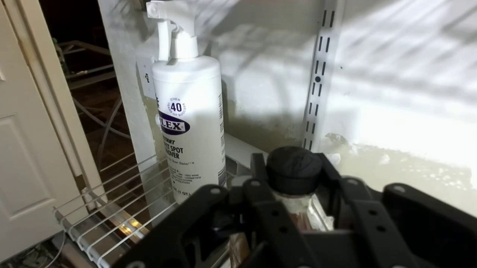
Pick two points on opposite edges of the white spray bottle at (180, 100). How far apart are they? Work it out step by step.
Actual size: about 7.5 cm
Edge pixels: (156, 102), (222, 97)
Size in the image = sqrt((222 - 156)^2 + (102 - 97)^2) = 66 px
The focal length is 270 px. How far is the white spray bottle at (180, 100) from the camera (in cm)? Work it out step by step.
Depth = focal length * actual size / size in the image = 270 * 7.5 / 66 = 30.7 cm
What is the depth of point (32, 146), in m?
1.374
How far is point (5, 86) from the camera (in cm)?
119.5
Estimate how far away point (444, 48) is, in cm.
29.8
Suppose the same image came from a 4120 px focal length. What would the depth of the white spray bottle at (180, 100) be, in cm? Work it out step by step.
Depth = focal length * actual size / size in the image = 4120 * 7.5 / 66 = 468.2 cm
